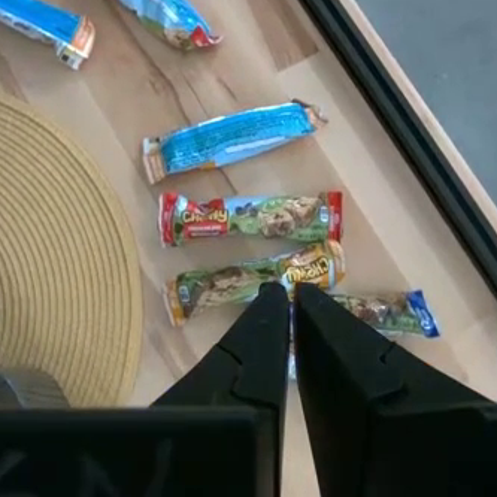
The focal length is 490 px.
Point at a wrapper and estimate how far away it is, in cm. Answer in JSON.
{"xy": [232, 138], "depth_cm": 35.0}
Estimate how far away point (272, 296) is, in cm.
9.7
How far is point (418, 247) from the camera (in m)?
0.370
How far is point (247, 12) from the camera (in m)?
0.395
